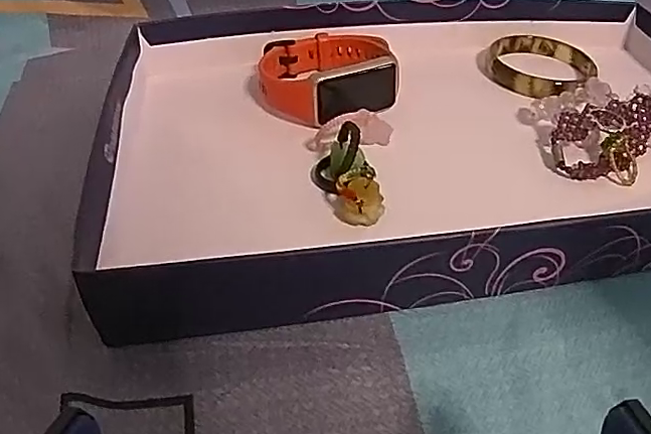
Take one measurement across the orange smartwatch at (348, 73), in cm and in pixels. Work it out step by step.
True span ≈ 6.2 cm
Edge pixels: (260, 90), (397, 65)
Span in the image = √((397 − 260)² + (90 − 65)²) = 139 px
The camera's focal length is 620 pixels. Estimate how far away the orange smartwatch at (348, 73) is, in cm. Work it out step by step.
Distance from the camera = focal length × true span / span in the image = 620 × 6.2 / 139 = 27.7 cm
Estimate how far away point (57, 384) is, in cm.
16.9
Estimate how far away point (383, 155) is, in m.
0.256
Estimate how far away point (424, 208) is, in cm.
23.2
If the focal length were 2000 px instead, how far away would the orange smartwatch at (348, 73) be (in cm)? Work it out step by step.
Distance from the camera = focal length × true span / span in the image = 2000 × 6.2 / 139 = 89.2 cm
